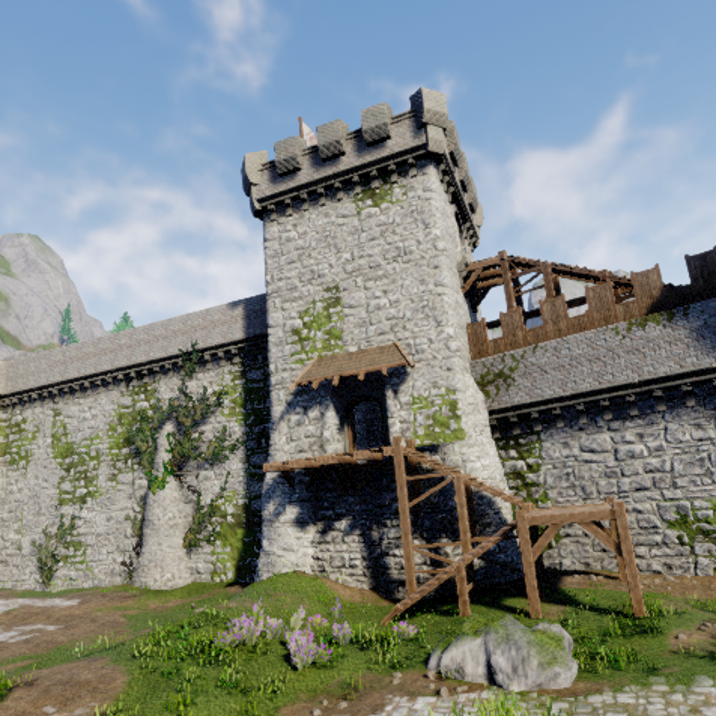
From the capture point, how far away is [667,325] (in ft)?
59.0

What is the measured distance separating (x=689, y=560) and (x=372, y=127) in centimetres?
2362

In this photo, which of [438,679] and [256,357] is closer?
[438,679]

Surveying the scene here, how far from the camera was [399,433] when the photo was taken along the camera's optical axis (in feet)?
69.6

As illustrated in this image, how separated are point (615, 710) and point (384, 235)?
67.4 feet

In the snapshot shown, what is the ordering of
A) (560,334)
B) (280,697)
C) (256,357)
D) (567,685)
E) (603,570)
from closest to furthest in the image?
(567,685), (280,697), (603,570), (560,334), (256,357)

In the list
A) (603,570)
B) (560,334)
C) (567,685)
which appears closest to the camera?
(567,685)

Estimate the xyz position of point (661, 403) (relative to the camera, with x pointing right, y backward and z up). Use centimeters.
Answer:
(1195, -1789, -180)

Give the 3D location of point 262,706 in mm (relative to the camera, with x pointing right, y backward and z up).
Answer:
(-2126, -10529, -7820)

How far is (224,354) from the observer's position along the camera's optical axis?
99.5ft

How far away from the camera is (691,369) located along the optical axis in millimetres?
17121

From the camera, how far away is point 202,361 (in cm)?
3102

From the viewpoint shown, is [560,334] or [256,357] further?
[256,357]

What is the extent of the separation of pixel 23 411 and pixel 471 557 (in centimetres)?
3511

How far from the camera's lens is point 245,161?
27674 mm

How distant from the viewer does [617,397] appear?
1892cm

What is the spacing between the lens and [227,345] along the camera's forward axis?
98.1 feet

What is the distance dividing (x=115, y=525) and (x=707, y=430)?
106ft

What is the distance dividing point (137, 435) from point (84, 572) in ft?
30.2

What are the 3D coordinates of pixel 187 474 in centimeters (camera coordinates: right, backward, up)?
(-1014, -2950, -706)

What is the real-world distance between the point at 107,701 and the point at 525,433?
1743 cm

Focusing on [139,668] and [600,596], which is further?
[600,596]

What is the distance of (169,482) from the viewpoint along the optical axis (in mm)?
29133
